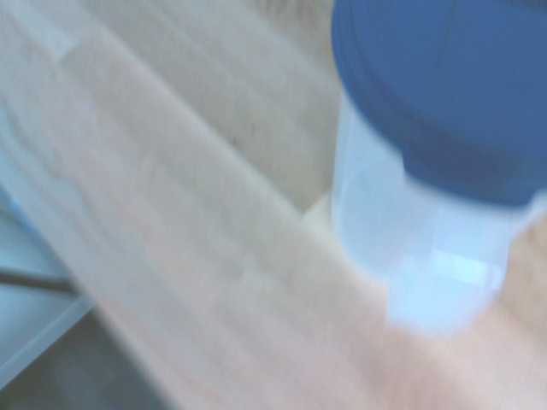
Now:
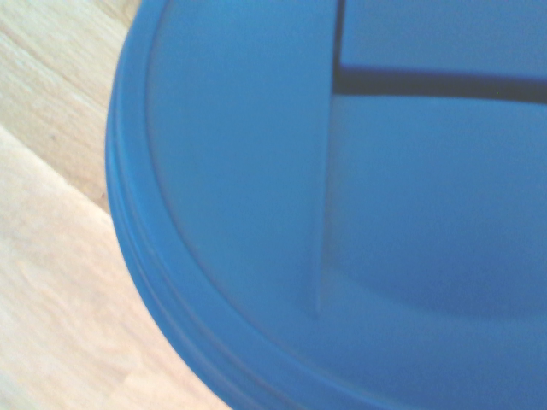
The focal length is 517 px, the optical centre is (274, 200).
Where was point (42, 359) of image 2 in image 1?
[182, 252]
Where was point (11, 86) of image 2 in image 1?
[170, 56]
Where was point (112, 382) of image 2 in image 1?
[232, 273]
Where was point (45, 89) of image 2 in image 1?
[196, 60]
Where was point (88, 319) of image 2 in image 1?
[217, 227]
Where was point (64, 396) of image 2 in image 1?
[197, 280]
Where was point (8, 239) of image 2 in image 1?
[163, 165]
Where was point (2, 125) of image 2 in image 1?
[163, 83]
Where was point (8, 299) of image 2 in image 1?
[160, 207]
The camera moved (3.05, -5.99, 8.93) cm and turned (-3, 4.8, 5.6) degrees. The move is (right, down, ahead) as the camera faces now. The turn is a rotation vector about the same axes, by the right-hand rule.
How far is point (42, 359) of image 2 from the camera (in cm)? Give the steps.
In image 1: (182, 252)
Lens distortion: small
Without the rotation = (182, 252) rotated by (3, -4.8, -5.6) degrees = (141, 236)
Shift in y = 236 - 359 = -123 px
Pixels from centre = 236 - 200 = 36 px
Depth = (focal length × move down - pixels from centre × move ahead) / shift = (517 × (-5.99) - 36 × 8.93) / (-123) = (-3096.83 - 321.48) / (-123) = -3418.31 / (-123) = 27.8 cm
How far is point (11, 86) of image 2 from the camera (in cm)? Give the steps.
In image 1: (170, 56)
Lens distortion: small
Without the rotation = (170, 56) rotated by (3, -4.8, -5.6) degrees = (106, 36)
Shift in x = 106 - 11 = 95 px
Pixels from centre = 106 - 274 = -168 px
Depth = (focal length × move right - pixels from centre × move ahead) / shift = (517 × 3.05 - (-168) × 8.93) / 95 = (1576.85 - (-1500.24)) / 95 = 3077.09 / 95 = 32.4 cm
